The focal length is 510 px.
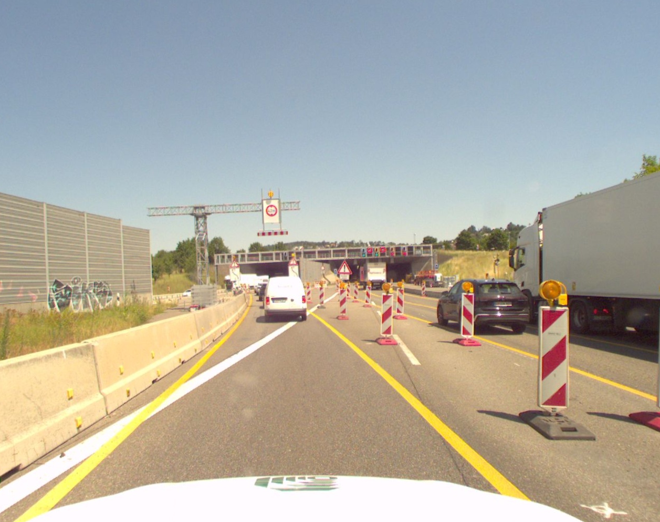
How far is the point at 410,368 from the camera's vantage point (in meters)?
9.17

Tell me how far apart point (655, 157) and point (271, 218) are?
36927mm

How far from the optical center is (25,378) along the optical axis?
4.37 metres

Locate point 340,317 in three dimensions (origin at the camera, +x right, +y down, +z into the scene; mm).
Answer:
(325, 2386, 21495)

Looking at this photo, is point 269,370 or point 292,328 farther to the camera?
point 292,328

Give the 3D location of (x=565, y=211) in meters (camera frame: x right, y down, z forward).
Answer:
(7.21, -1.51, 16.64)

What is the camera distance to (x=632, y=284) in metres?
13.2

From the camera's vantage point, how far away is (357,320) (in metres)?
20.5

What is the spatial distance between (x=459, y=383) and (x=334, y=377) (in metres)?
1.92

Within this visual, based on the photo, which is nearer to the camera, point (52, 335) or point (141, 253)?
point (52, 335)

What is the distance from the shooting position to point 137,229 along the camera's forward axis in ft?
116

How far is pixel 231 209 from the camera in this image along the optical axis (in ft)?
109

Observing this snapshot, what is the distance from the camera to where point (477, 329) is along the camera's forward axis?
1293cm

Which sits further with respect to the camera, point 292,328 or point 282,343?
point 292,328

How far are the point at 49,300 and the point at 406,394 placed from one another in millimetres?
23860

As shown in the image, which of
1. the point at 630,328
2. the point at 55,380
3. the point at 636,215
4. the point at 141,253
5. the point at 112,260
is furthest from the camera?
the point at 141,253

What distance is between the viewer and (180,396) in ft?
22.2

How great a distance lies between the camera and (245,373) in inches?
338

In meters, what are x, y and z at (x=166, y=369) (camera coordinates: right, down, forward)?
(-2.90, 1.87, 8.60)

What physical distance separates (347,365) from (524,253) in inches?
493

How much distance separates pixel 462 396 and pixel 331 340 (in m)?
7.10

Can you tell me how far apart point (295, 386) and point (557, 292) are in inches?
480

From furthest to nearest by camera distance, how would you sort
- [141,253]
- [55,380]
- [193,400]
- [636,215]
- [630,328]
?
[141,253] > [630,328] > [636,215] > [193,400] > [55,380]
